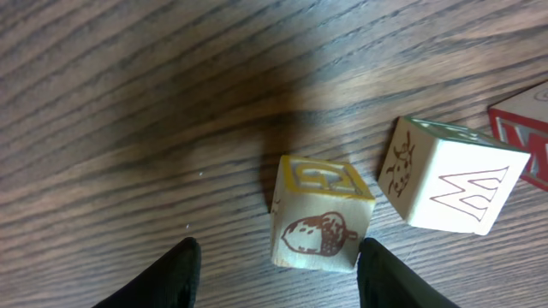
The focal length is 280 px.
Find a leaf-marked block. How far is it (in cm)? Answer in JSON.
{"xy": [324, 200], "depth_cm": 8.6}
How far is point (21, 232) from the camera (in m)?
0.125
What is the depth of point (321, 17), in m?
0.095
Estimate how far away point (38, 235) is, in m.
0.126
